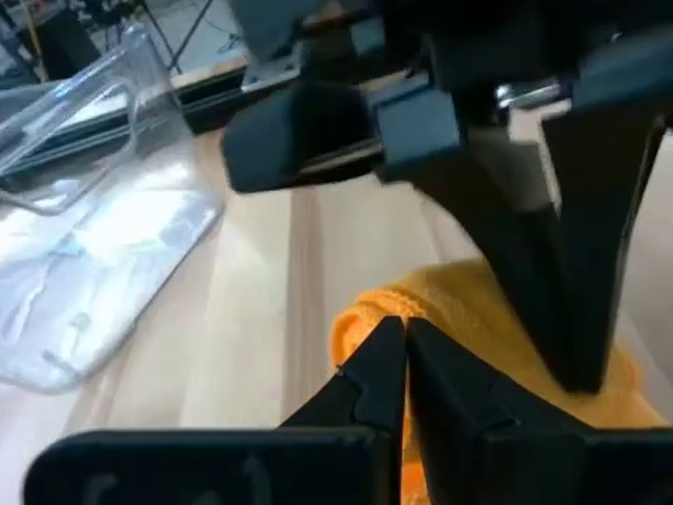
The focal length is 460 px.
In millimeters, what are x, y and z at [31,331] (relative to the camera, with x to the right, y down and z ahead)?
(-172, 45, 264)

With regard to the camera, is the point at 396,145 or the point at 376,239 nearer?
the point at 396,145

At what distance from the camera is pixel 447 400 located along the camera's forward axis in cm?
6.8

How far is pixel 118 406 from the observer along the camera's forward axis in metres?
0.204

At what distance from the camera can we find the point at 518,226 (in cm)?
11.1

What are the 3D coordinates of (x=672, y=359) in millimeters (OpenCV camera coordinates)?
(110, 35, 141)

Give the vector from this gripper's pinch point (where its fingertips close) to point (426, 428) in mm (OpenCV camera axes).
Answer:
(0, 12, -28)

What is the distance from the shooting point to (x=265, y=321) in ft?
0.698

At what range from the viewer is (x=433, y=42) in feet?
0.345

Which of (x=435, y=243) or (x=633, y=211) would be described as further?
(x=435, y=243)

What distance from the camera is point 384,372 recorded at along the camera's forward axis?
0.075 meters

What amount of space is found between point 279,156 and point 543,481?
0.113 meters

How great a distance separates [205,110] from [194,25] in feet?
11.570

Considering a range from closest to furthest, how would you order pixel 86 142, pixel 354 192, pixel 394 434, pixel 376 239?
1. pixel 394 434
2. pixel 376 239
3. pixel 354 192
4. pixel 86 142

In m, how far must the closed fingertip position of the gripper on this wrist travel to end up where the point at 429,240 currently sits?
0.114

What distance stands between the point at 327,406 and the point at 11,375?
0.809 feet

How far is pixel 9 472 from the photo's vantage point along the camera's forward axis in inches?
7.73

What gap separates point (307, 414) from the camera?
6.3 cm

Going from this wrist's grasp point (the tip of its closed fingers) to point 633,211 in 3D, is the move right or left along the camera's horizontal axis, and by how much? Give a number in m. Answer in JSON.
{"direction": "right", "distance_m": 0.052}

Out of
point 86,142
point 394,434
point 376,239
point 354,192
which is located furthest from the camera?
point 86,142

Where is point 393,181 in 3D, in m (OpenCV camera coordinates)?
(0.015, -0.018, 0.117)

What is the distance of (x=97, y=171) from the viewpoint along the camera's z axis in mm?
403

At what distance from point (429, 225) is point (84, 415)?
0.181 m

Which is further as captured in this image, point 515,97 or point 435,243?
point 435,243

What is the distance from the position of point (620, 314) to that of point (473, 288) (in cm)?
7.5

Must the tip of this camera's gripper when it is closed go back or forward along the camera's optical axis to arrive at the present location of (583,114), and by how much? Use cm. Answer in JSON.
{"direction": "back", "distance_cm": 2.2}
